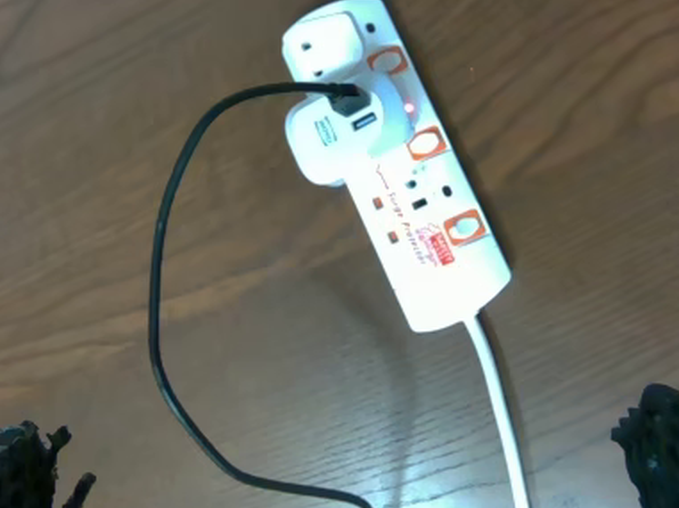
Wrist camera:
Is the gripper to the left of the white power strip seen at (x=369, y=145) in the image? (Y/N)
Y
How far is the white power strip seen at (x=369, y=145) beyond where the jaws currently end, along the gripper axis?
It's 23.9 centimeters.
